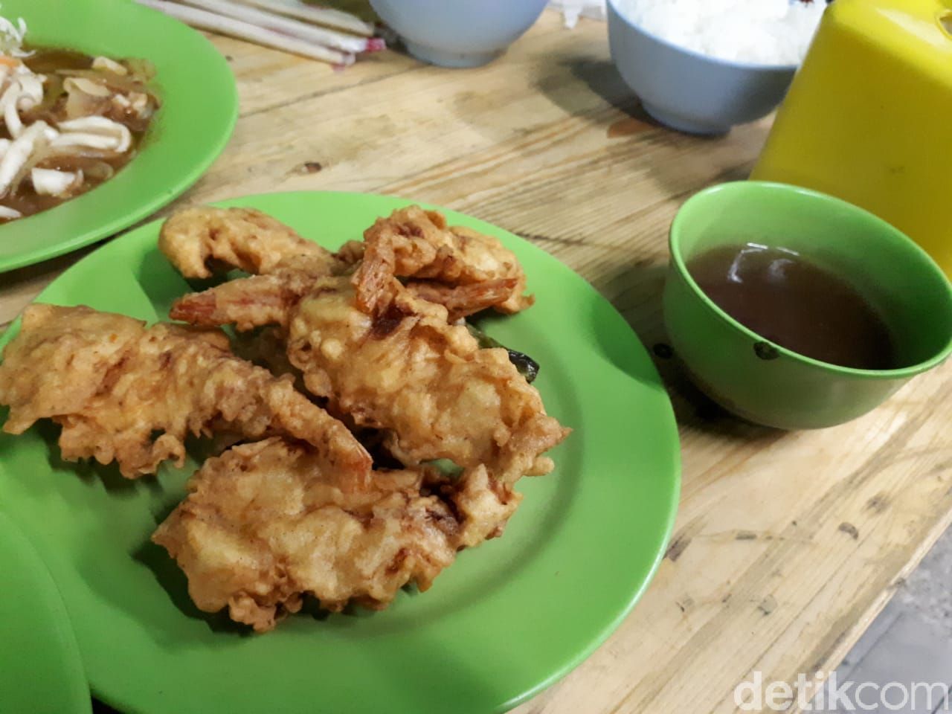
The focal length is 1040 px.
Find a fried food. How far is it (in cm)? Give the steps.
Pixel: (397, 373)
Endpoints: (186, 296), (554, 445)
Size in pixels = √((554 − 186)² + (445 − 296)²) = 397 px
Actual size ≈ 11.8 cm
Distance = focal length × actual size / size in pixels = 1040 × 11.8 / 397 = 30.9 cm
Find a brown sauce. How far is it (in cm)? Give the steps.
Pixel: (796, 305)
Endpoints: (695, 257), (895, 354)
Size in pixels = √((895 − 695)² + (354 − 257)²) = 222 px
Actual size ≈ 7.8 cm
Distance = focal length × actual size / size in pixels = 1040 × 7.8 / 222 = 36.5 cm
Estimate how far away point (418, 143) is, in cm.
48.0
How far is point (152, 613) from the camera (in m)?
0.277
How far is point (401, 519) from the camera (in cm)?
28.2
